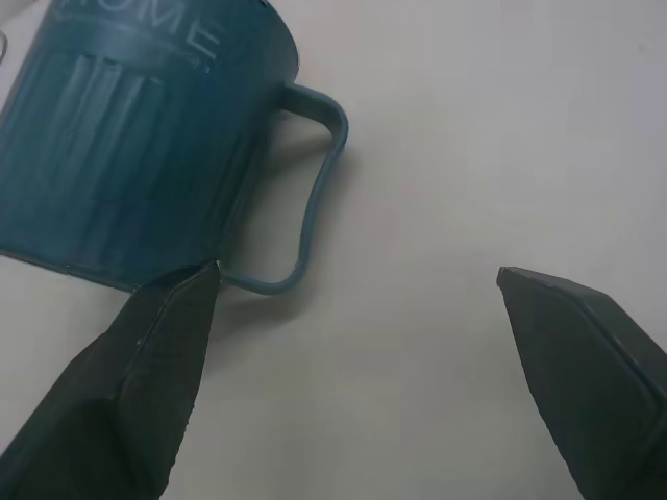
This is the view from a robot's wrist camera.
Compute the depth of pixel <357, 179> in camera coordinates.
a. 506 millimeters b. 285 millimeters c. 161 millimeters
c.
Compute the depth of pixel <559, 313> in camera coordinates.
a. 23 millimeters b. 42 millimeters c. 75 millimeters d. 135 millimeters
c.
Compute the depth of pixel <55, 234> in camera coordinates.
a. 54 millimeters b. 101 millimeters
b.
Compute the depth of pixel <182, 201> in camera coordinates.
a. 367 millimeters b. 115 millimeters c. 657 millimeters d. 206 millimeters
b.
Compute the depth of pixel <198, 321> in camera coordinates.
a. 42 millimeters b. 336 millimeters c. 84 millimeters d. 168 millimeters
c.
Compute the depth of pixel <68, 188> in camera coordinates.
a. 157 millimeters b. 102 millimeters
b.
